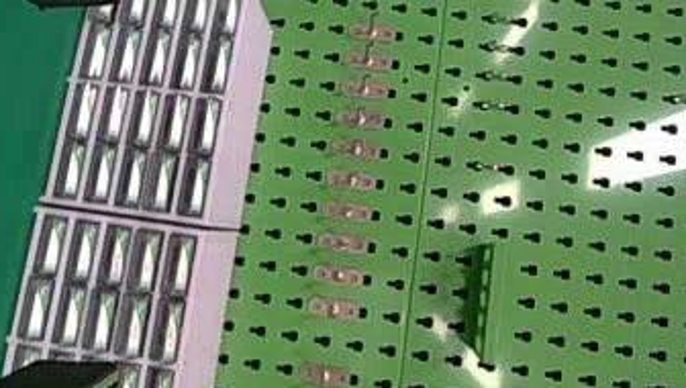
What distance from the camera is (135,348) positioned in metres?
0.53

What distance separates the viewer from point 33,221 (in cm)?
55.7

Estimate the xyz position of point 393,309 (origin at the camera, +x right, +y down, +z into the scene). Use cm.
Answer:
(7.6, 17.6, 67.8)

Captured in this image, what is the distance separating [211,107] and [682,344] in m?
0.76

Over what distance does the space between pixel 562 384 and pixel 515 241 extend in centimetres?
22.0

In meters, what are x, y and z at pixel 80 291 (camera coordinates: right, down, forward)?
(-0.321, 0.119, 0.538)

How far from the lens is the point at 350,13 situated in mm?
734

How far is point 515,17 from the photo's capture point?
0.72m

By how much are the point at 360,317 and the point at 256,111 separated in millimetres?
365

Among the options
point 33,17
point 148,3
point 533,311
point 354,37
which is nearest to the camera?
point 33,17

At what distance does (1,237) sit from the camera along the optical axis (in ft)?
1.68

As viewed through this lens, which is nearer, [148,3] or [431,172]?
[148,3]

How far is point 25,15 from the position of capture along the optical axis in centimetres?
49.9

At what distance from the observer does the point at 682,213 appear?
2.220 feet

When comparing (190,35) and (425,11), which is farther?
(425,11)

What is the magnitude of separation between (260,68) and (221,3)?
12.3 cm

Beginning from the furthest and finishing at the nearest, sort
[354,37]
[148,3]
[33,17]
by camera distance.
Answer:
[354,37]
[148,3]
[33,17]

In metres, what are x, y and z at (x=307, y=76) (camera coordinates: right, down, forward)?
(-0.059, -0.194, 0.724)

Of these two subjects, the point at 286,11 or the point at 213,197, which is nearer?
the point at 213,197

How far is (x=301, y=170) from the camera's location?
0.71 meters

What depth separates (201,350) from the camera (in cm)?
59.9

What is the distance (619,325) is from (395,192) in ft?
1.28

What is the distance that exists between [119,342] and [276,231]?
276 mm
